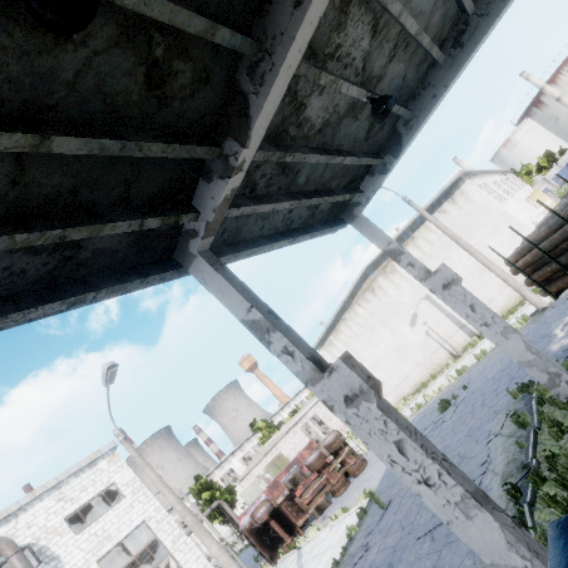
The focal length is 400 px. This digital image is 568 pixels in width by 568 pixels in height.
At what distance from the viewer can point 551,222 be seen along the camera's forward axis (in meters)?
11.1

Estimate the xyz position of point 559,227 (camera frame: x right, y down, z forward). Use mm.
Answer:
(7118, -1379, 10889)

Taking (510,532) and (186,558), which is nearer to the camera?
(510,532)

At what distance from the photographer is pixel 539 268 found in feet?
41.4

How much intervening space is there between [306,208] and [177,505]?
10.1 metres

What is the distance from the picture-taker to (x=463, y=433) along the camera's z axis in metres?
15.0

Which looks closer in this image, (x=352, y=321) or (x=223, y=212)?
(x=223, y=212)

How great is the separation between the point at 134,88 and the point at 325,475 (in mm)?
23823

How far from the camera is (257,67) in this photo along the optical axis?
5.16 m

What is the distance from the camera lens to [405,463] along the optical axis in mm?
5253

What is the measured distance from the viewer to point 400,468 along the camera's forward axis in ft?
17.4

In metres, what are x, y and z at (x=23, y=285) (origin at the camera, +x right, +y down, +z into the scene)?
(-3.07, 0.03, 4.63)

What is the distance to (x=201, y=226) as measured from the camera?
20.2 feet

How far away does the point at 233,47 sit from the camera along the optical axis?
474 centimetres

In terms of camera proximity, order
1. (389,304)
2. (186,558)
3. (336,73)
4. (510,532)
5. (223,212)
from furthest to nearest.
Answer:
(389,304) → (186,558) → (336,73) → (223,212) → (510,532)

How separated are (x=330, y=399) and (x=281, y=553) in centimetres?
2133

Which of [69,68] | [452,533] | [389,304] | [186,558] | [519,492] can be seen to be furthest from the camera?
[389,304]

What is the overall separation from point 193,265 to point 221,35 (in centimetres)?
309

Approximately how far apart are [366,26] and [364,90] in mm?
993

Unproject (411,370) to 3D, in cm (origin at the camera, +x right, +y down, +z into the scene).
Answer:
(949, 660, 2974)

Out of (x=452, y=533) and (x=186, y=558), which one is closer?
(x=452, y=533)

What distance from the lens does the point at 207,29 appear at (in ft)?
14.2

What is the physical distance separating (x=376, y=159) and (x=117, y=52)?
811 centimetres
